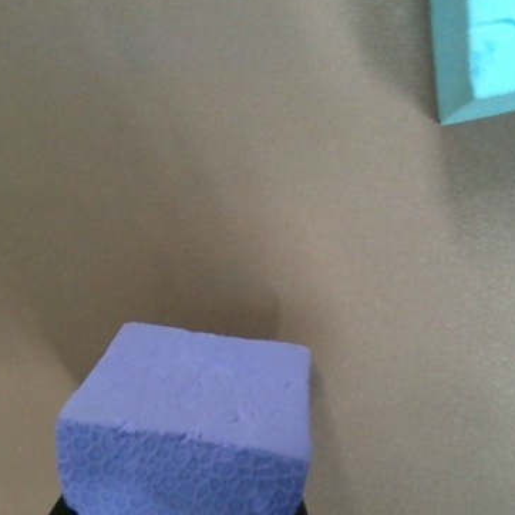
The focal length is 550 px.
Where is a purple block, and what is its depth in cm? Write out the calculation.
Pixel: (184, 430)
Endpoints: (59, 466), (300, 498)
Span in the image = √((300 - 59)² + (498 - 466)²) = 243 px
True span ≈ 5.4 cm
Depth = focal length · true span / span in the image = 550 · 5.4 / 243 = 12.2 cm
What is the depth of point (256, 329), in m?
0.195
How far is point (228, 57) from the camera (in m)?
0.175
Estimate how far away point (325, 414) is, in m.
0.196
